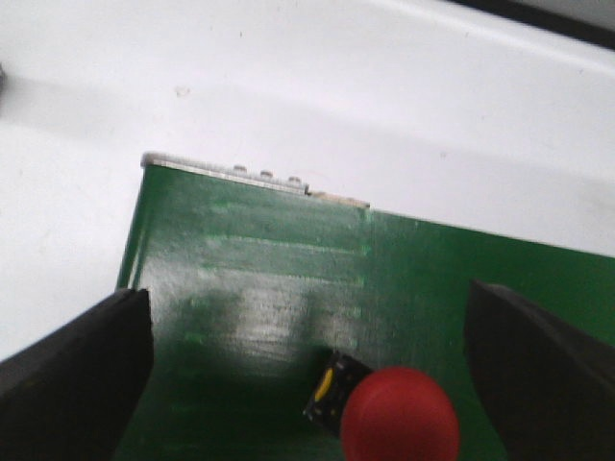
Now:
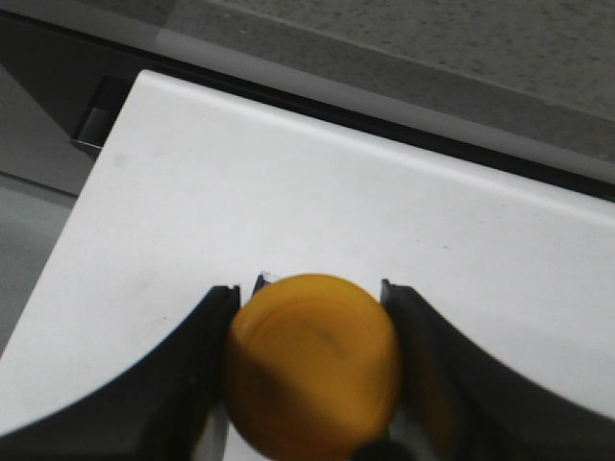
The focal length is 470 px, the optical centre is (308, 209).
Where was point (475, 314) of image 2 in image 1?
[267, 100]
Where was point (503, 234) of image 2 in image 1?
[295, 25]
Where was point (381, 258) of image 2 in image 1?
[168, 49]
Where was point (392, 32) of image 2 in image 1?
out of view
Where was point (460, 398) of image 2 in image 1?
on the gripper
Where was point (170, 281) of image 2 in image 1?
out of view
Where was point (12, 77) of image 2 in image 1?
out of view
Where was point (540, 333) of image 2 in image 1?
[330, 115]
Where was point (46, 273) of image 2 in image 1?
out of view
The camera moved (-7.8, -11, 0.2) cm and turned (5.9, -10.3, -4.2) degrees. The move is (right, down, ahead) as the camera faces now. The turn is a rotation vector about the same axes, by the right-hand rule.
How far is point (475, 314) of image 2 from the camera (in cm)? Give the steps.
In image 1: (267, 100)
Lens distortion: small
With the camera's turn undone = (267, 100) rotated by (-5.9, 10.3, 4.2) degrees = (358, 150)
Disparity in y = 150 - 314 = -164 px
Pixels from centre = 150 - 209 = -59 px
Depth = (focal length * move down - pixels from centre * move ahead) / disparity = (470 * (-11) - (-59) * 0.2) / (-164) = (-5170 - (-11.8)) / (-164) = -5158.2 / (-164) = 31.5 cm
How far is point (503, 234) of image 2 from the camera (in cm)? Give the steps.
In image 1: (295, 25)
Lens distortion: small
With the camera's turn undone = (295, 25) rotated by (-5.9, 10.3, 4.2) degrees = (391, 79)
Disparity in y = 79 - 234 = -155 px
Pixels from centre = 79 - 209 = -130 px
Depth = (focal length * move down - pixels from centre * move ahead) / disparity = (470 * (-11) - (-130) * 0.2) / (-155) = (-5170 - (-26)) / (-155) = -5144 / (-155) = 33.2 cm
